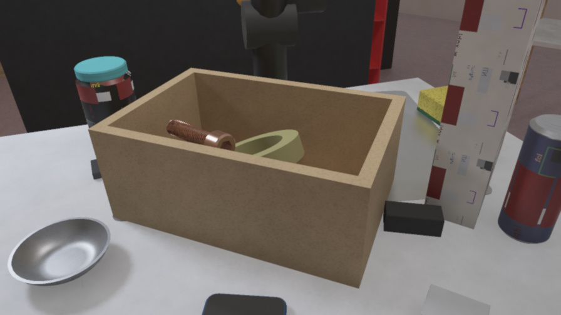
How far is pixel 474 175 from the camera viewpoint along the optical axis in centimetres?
44.9

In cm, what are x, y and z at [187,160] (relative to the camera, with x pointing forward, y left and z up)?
(41.2, 9.1, -0.3)

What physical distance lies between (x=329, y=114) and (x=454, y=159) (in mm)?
163

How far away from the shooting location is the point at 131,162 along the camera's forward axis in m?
0.446

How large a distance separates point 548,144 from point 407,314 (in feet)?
0.680

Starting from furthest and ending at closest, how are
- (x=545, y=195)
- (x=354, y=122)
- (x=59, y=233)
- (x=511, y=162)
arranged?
(x=511, y=162) → (x=354, y=122) → (x=59, y=233) → (x=545, y=195)

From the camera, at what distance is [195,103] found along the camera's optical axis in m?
0.605

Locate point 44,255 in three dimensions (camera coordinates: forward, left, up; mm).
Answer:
(450, 251, -105)

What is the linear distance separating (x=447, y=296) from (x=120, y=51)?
0.797 metres

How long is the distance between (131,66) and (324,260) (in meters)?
0.696

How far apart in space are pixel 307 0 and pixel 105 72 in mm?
294

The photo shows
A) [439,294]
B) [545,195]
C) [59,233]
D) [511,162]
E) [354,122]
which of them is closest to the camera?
[439,294]

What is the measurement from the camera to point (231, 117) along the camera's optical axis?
60.2 centimetres

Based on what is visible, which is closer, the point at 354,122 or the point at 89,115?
the point at 354,122

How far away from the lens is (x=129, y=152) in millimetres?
440

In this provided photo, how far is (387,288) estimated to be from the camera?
410mm

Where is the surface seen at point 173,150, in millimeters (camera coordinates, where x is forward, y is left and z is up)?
(413, 104, 6)

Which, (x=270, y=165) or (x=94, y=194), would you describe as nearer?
(x=270, y=165)

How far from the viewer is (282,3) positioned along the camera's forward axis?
568 millimetres

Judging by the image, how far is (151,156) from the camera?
42.9cm

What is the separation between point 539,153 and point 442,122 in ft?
0.304

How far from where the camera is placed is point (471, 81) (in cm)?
40.7
